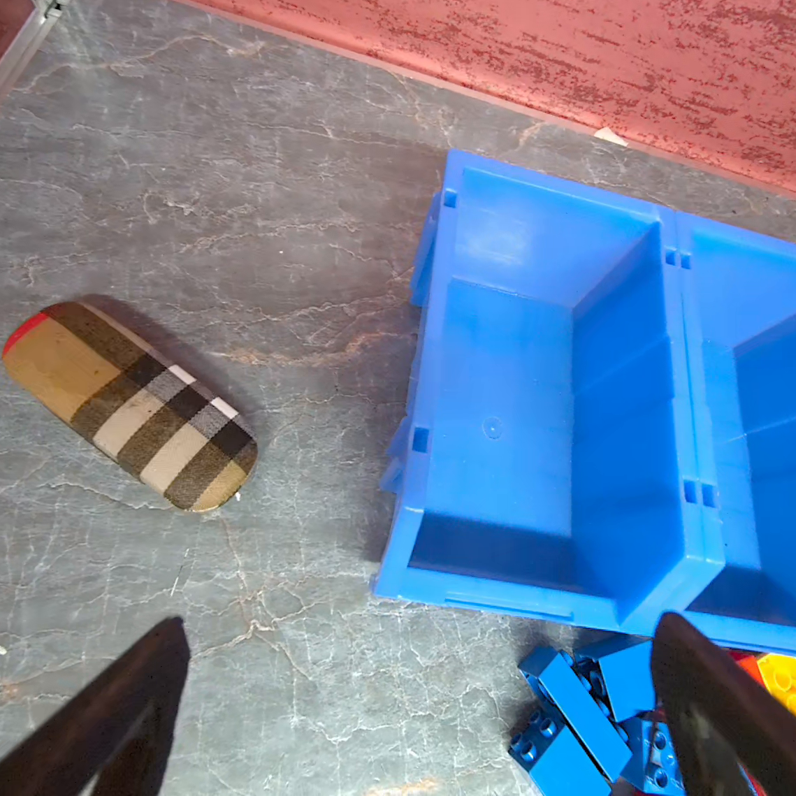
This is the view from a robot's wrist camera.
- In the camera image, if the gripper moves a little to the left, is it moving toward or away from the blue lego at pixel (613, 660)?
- away from
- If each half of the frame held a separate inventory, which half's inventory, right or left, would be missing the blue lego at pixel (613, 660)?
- left
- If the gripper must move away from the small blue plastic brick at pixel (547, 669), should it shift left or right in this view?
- left
